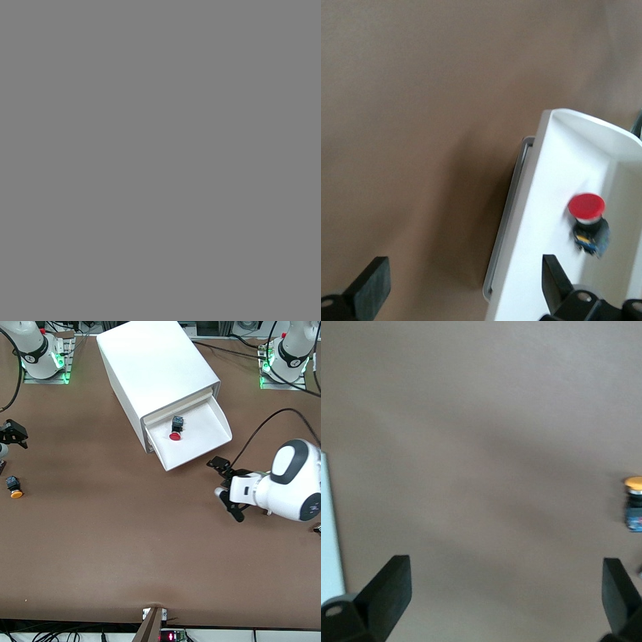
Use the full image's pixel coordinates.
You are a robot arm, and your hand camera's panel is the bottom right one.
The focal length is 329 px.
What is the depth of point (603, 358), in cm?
48.5
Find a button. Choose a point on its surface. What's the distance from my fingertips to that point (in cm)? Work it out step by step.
Where the fingertips would meet: pixel (510, 566), depth ≈ 16.4 cm
Button: pixel (639, 505), depth ≈ 49.4 cm
Forward = object depth − fingertip depth = 49.4 − 16.4 = 33.0 cm
Right of the fingertips ≈ 17.4 cm
Down from the fingertips ≈ 3.0 cm
Distance = √(forward² + right² + down²) = √(33.0² + 17.4² + 3.0²) = 37.4 cm
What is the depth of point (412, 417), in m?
0.52
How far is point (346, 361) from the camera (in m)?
0.51
